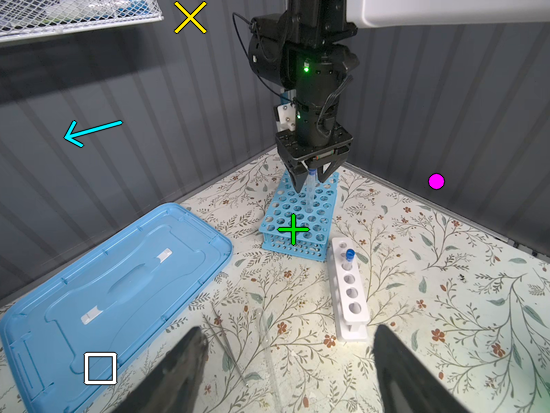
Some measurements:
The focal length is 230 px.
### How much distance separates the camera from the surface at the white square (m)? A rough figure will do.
0.35 meters

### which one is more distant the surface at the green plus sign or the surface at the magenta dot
The surface at the magenta dot

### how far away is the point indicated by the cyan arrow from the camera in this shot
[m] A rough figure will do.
0.44 meters

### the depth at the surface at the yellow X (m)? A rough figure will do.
0.48 meters

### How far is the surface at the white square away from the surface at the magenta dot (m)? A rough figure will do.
0.74 meters

